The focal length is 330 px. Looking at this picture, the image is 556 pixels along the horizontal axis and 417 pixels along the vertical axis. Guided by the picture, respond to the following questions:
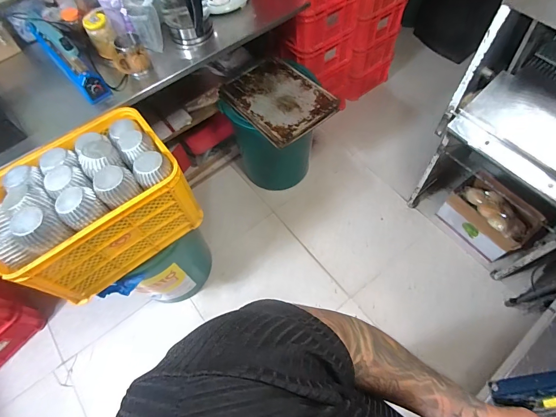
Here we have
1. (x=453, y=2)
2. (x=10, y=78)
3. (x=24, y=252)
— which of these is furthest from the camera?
(x=453, y=2)

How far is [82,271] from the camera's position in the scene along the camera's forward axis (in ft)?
3.060

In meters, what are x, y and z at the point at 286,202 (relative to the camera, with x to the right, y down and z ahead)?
(0.047, -0.035, 1.754)

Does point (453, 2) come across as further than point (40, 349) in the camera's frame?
Yes

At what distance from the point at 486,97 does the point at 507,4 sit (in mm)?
288

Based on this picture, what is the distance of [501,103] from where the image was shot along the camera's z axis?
96.7 centimetres

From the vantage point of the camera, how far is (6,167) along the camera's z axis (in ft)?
3.029

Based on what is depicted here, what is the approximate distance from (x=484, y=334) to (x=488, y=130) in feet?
2.825

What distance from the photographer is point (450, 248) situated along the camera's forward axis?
4.973 ft

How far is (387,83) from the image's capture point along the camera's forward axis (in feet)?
6.570

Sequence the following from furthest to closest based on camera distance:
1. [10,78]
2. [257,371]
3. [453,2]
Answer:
1. [453,2]
2. [10,78]
3. [257,371]

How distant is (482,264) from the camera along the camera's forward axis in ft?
4.834

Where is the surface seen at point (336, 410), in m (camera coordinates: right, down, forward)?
(0.035, 0.120, 0.194)

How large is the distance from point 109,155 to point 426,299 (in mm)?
1345

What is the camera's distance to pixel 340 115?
1980mm

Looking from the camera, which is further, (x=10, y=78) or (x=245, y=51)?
(x=245, y=51)

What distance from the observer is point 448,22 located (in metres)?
1.922

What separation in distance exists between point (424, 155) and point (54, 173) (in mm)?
1796

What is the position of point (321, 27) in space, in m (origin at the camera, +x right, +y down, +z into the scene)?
(0.187, -0.776, 1.400)

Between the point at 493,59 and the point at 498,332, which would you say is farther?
the point at 498,332

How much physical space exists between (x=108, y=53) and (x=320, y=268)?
119.5 cm

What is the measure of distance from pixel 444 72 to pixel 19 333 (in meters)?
2.546

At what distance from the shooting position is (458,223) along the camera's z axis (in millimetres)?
1528
